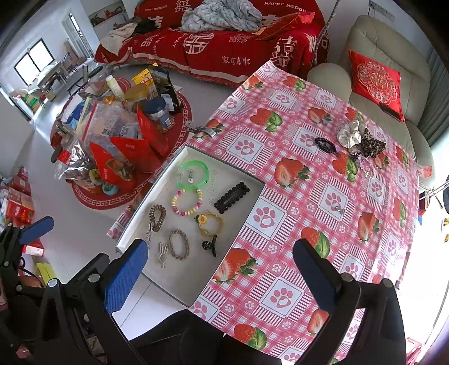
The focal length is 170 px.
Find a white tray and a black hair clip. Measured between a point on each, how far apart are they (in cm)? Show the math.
White tray: at (183, 279), depth ≈ 31.6 cm
Black hair clip: at (240, 189), depth ≈ 37.0 cm
Difference in the image plane ≈ 22.1 cm
Depth difference = 37.0 − 31.6 = 5.4 cm
Distance = √(difference in the image plane² + depth difference²) = √(22.1² + 5.4²) = 22.8 cm
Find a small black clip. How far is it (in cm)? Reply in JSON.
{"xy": [208, 245], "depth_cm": 33.1}
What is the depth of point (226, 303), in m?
0.299
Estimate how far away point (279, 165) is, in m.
0.393
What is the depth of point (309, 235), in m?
0.328
